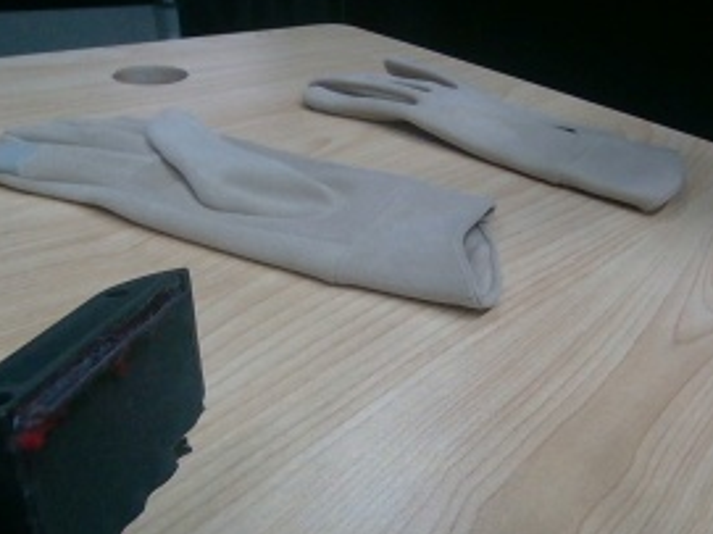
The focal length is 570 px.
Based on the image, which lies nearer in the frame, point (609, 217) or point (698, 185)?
point (609, 217)

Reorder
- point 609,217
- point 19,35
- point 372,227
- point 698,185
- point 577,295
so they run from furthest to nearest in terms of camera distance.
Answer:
point 19,35 → point 698,185 → point 609,217 → point 372,227 → point 577,295

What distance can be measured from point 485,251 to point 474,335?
0.05 meters

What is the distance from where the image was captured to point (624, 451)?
0.16m

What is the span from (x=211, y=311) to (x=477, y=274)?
102 mm

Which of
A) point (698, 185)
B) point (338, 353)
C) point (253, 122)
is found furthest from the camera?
point (253, 122)

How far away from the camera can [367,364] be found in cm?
18.7

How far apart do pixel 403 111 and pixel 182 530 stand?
275 millimetres

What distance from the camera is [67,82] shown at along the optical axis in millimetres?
407

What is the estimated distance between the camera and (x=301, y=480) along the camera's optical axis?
150 mm

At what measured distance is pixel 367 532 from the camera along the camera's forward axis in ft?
0.45

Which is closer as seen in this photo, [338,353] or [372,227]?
[338,353]

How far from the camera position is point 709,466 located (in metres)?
0.15

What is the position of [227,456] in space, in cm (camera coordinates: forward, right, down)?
(15.6, -3.4, 5.0)

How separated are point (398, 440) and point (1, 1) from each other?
1.64 meters

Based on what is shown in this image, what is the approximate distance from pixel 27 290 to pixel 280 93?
0.805 ft

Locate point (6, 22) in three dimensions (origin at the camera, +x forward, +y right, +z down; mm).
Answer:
(1368, -768, -542)

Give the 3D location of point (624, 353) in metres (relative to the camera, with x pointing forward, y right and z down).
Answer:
(0.194, 0.096, 0.031)

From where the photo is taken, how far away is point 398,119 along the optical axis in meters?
0.36

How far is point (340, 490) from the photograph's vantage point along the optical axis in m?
0.15

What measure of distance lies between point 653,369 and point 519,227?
3.92 inches

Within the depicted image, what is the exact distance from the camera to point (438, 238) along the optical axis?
9.52 inches
